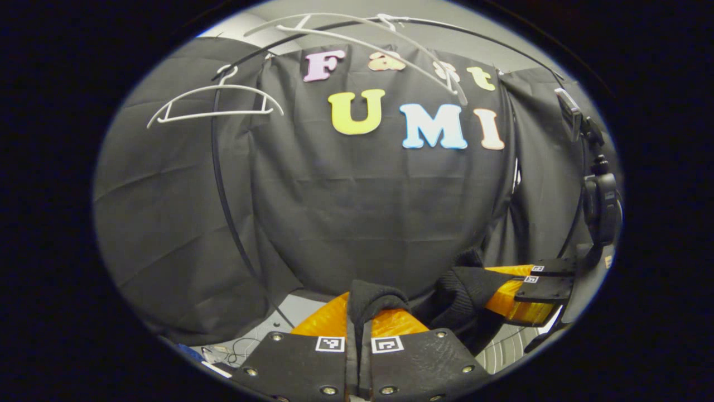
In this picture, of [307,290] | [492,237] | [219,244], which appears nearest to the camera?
[219,244]

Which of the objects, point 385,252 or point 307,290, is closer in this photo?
point 385,252

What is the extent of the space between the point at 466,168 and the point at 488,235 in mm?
506

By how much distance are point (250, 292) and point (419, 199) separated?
1.172 m

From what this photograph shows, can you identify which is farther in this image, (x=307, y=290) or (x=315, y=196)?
(x=307, y=290)

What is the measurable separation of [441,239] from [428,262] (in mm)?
162

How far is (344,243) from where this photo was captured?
0.935 m

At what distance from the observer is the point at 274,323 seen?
80.5 centimetres

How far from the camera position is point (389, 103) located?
2.712 ft

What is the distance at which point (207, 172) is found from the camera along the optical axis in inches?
25.53

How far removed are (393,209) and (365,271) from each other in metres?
0.432

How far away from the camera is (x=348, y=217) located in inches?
35.96

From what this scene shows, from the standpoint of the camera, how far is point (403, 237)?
88.7cm

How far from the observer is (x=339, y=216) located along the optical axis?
91.9 cm

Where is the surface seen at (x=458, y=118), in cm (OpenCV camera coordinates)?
(56.3, -53.2, 75.7)

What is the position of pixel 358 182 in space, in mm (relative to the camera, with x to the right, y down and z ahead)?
(13, -120, 889)

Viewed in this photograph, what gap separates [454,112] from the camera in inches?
29.75

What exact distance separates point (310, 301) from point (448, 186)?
3.743 feet

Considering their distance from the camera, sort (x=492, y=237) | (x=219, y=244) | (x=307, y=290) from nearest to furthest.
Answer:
(x=219, y=244), (x=492, y=237), (x=307, y=290)

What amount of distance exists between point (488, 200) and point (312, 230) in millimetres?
1026

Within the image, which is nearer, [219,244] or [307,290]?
[219,244]

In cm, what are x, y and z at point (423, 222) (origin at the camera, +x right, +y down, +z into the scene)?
(34.5, 11.1, 86.6)

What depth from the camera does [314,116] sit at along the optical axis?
886 millimetres
